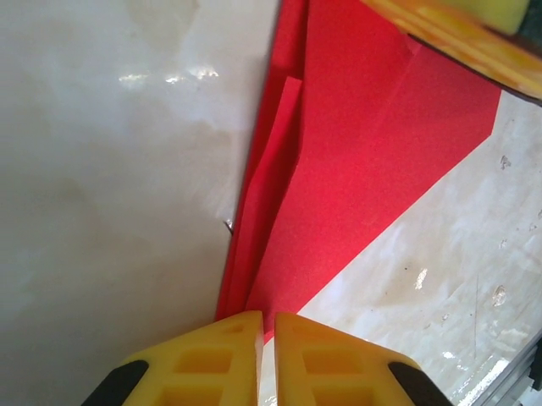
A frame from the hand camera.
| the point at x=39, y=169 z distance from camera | 2.2 inches. |
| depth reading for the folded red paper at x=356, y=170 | 3.8 inches. |
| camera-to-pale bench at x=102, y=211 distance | 2.5 inches. |
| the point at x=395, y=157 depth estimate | 4.1 inches. |
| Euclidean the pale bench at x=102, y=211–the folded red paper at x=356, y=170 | 2.7 inches. |
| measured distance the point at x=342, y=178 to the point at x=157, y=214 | 2.0 inches. |
